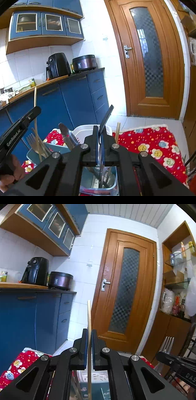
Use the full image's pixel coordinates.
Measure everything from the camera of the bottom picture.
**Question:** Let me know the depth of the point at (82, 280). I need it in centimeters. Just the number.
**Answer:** 130.5

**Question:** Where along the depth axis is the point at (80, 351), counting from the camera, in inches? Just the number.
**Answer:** 2.9

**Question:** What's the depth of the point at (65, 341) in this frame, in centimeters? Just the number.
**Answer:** 131.3

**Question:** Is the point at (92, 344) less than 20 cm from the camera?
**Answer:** yes

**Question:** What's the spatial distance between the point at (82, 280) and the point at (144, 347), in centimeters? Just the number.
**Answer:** 134.6

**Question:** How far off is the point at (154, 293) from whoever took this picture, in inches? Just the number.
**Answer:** 48.0

